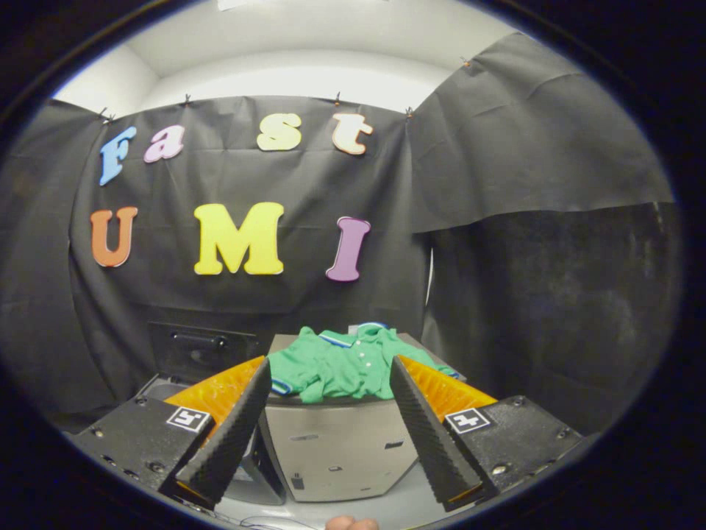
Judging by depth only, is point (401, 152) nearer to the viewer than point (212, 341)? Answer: no
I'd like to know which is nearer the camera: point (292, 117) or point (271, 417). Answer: point (271, 417)
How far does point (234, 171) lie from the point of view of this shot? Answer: 0.826m
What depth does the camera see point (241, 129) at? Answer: 0.815m
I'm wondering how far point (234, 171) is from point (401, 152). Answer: 0.781m
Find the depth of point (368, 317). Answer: 1.008m
